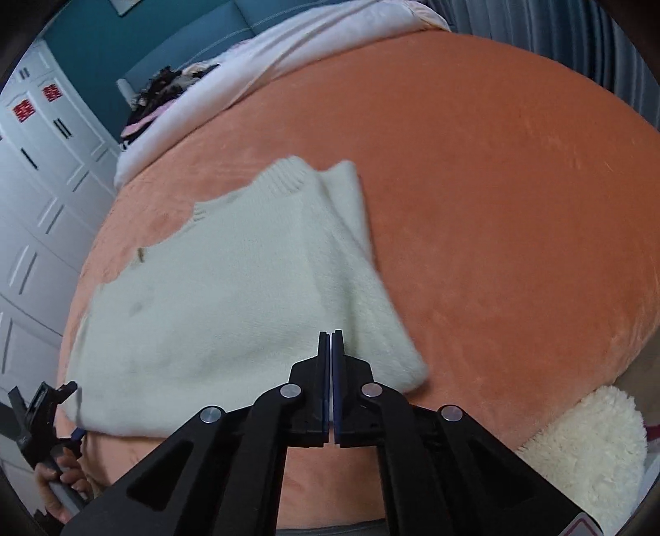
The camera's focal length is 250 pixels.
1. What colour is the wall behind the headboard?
Dark teal
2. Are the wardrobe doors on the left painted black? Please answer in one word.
White
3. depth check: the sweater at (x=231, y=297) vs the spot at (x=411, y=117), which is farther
It would be the spot at (x=411, y=117).
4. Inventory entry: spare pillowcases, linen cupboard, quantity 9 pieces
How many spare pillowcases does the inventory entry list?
The entry lists 9 pieces.
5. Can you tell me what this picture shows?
A black gripper is held over a pale knitted garment lying on an orange bedspread, with a second gripper held by a hand at the left and white cupboard doors behind it.
